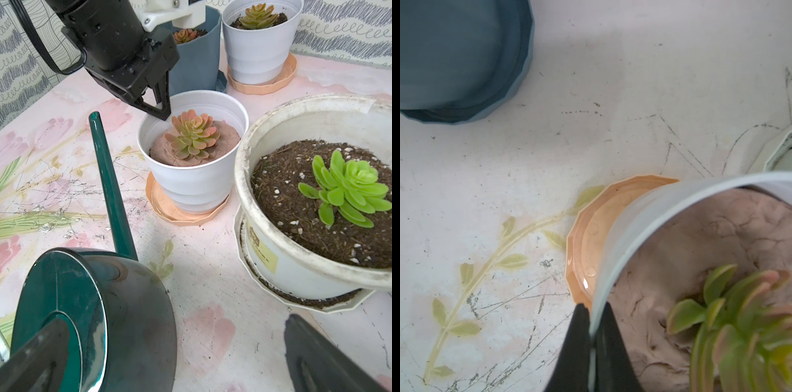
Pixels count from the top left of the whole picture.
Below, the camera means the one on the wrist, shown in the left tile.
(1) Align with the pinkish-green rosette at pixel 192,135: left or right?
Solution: Right.
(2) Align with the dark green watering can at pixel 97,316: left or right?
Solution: Left.
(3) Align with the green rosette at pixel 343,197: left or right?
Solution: Right.
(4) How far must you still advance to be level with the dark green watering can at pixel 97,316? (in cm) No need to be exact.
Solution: About 4 cm.
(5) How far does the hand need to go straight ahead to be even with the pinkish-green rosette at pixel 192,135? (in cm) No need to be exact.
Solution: About 21 cm.
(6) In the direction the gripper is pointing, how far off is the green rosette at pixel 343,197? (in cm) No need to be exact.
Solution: About 10 cm.
